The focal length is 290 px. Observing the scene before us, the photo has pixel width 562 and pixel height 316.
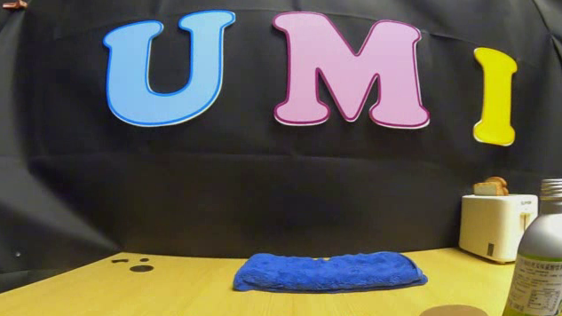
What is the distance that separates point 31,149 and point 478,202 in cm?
118.4

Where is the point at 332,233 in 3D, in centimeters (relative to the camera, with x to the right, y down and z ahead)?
(12.3, 20.0, 65.4)

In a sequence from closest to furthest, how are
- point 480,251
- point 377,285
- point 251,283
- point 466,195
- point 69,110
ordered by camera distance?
point 377,285, point 251,283, point 480,251, point 69,110, point 466,195

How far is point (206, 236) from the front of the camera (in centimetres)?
64.9

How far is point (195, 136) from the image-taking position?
24.94 inches

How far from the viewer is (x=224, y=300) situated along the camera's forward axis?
39.9 cm

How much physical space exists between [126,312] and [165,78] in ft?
1.805

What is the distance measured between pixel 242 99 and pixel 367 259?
0.478 metres

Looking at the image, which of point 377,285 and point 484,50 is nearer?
point 377,285

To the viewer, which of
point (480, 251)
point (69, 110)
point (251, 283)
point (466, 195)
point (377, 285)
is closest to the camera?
point (377, 285)

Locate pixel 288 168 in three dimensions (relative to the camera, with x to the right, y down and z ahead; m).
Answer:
(0.016, 0.026, 0.647)

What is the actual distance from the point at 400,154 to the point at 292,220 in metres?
0.318

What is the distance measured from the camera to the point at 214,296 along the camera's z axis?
421mm

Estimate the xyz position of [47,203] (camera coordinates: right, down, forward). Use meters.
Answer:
(-0.631, 0.111, 0.578)

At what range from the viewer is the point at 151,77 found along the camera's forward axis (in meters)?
0.605

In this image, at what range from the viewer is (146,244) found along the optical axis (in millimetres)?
646

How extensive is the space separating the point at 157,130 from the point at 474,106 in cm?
81.7

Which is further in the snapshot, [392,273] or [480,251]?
[480,251]

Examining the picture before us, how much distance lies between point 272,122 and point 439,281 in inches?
20.20

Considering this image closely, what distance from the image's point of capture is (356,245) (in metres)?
0.657

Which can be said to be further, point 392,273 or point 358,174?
point 358,174

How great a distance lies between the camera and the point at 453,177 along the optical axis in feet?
2.158

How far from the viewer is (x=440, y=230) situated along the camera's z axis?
66.3cm
